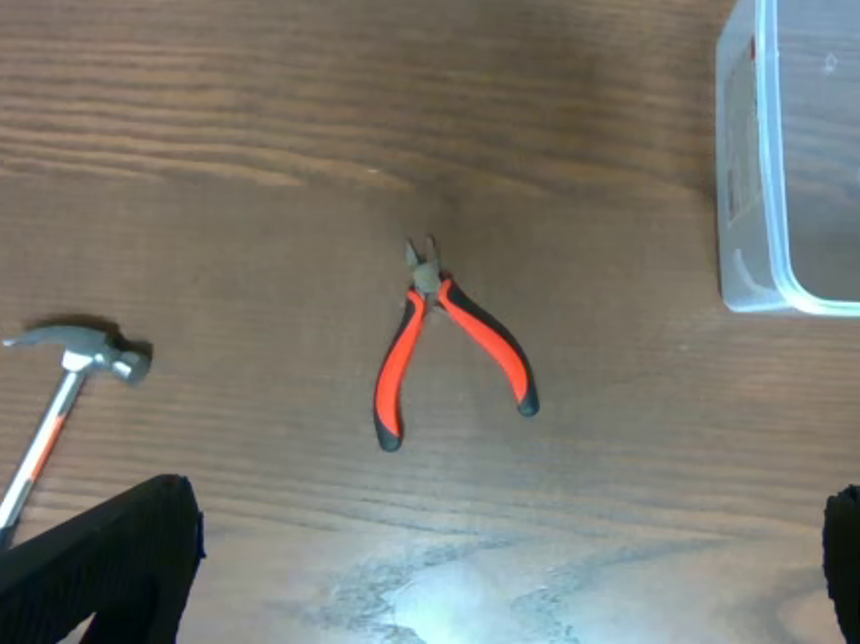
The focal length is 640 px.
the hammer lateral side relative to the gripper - left
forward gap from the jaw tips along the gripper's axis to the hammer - 0.200 metres
